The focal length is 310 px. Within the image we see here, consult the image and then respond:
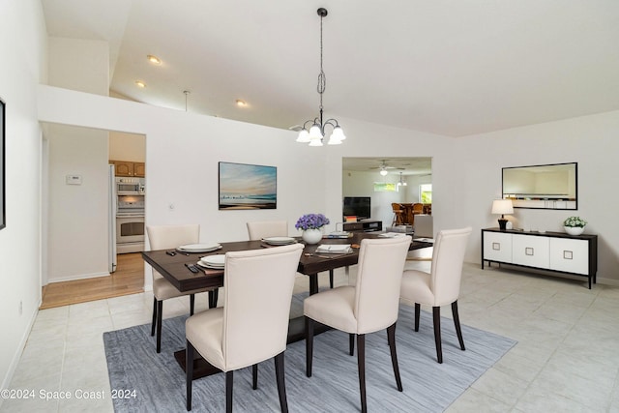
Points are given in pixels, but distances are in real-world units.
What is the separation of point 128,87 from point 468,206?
23.2 ft

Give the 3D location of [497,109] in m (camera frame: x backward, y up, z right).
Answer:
(-4.28, 1.35, 2.63)

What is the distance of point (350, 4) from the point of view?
284 centimetres

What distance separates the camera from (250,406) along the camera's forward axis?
1702mm

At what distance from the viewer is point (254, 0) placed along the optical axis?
3.01 metres

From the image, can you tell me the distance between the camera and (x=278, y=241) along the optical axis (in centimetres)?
261

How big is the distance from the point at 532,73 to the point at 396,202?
33.8 ft

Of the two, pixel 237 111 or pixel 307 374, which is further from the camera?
pixel 237 111

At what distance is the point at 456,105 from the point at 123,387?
4761mm

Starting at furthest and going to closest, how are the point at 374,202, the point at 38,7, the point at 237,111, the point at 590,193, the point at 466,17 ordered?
the point at 374,202 > the point at 237,111 > the point at 590,193 > the point at 38,7 > the point at 466,17

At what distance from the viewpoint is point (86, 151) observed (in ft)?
14.5

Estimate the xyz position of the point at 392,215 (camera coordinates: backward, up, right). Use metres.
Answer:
(-13.37, -0.38, 3.61)

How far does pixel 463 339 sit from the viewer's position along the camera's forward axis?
8.31ft

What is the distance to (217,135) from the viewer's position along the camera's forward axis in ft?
14.6

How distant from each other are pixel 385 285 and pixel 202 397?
125cm

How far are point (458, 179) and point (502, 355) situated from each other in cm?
399

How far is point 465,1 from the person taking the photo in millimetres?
2533

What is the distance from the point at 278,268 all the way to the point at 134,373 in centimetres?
139

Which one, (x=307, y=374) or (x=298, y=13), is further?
(x=298, y=13)

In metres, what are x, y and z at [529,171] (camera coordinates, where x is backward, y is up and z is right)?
(-4.84, 0.55, 3.48)

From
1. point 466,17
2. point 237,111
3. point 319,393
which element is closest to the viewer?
point 319,393

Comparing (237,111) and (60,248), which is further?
(237,111)

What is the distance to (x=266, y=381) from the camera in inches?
76.6
